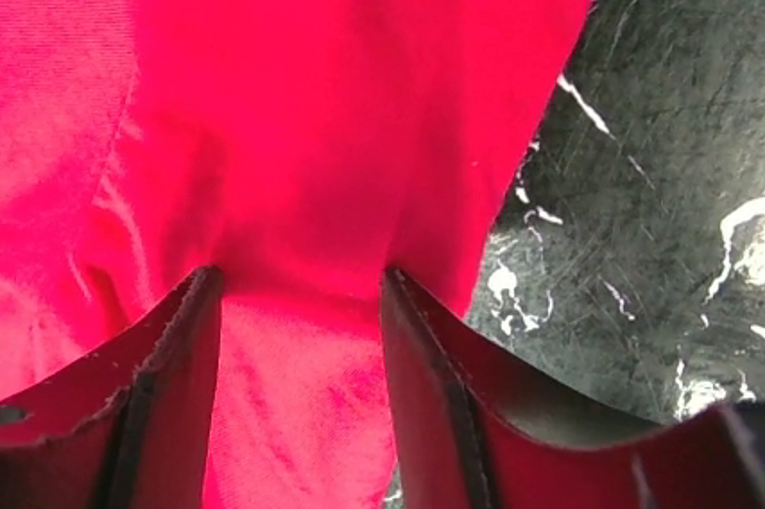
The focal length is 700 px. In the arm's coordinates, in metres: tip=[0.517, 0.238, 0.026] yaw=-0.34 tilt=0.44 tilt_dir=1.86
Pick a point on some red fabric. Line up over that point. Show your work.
Red fabric: pixel (133, 17)
Going straight down, the gripper lands at: (304, 269)
Offset right in the image: about -0.034 m
Offset up in the image: about 0.053 m
Image right, in the arm's axes = (cos(yaw), sin(yaw)) = (cos(-0.34), sin(-0.34)) = (0.943, -0.333)
Image up, in the arm's axes = (-sin(yaw), cos(yaw)) = (0.333, 0.943)
Move = offset right * image right + offset up * image up = -0.034 * (0.943, -0.333) + 0.053 * (0.333, 0.943) = (-0.014, 0.061) m
Goal = tip + move = (0.517, 0.238) + (-0.014, 0.061) = (0.503, 0.299) m
Length of the move = sqrt((-0.014)^2 + 0.061^2) = 0.063 m
Lined up already (within 0.02 m)? 0.063 >= 0.02, so no
